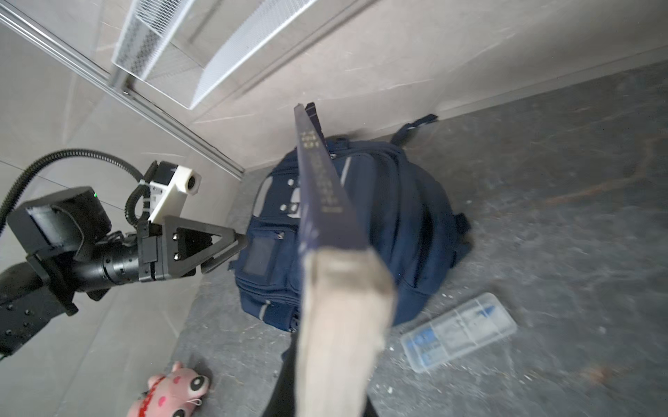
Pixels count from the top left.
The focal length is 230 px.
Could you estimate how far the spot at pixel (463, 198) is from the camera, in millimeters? 353 mm
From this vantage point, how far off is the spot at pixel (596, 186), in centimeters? 26.9 cm
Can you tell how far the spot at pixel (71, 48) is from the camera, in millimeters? 603 mm
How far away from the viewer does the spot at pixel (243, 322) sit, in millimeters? 544 mm
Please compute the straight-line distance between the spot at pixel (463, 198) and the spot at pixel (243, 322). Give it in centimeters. 51.3 cm
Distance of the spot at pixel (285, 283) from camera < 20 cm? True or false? false
